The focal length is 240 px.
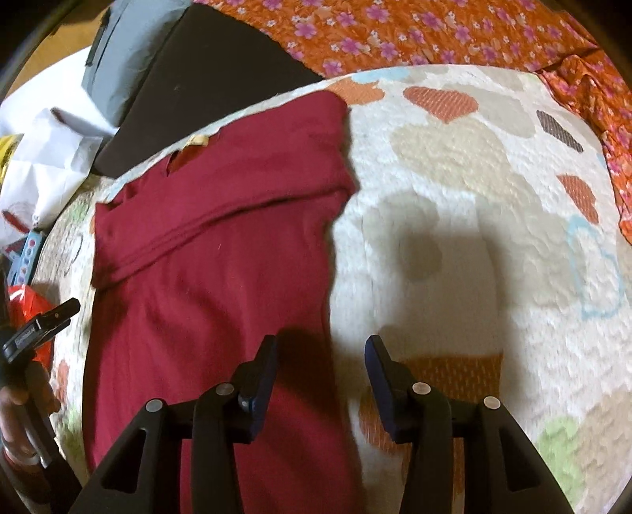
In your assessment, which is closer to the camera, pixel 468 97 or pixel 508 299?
pixel 508 299

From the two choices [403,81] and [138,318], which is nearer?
[138,318]

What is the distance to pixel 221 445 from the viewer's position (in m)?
0.05

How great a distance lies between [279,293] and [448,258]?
117 millimetres

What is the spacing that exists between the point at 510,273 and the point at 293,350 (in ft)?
0.51

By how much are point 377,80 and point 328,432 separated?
16.02 inches

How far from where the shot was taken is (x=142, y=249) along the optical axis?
8.69 inches

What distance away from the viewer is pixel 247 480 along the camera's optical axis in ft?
0.36

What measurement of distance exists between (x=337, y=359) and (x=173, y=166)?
0.35m

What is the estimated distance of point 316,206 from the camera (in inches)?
7.03

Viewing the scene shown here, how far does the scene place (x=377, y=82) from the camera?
25.6 centimetres

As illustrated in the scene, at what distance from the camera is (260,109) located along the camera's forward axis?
0.31m

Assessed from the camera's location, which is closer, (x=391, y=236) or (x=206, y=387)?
(x=206, y=387)

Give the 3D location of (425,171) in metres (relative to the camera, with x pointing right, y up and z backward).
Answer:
(0.093, 0.092, -0.180)

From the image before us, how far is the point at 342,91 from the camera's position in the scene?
26.6 cm

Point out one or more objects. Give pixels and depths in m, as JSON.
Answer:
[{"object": "heart quilt", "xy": [474, 222], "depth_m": 0.153}, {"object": "maroon shirt", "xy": [213, 253], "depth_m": 0.191}]

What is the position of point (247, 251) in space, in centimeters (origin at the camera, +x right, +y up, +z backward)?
(-5.3, 2.1, -17.9)

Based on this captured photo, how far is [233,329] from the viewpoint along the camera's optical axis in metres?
0.16
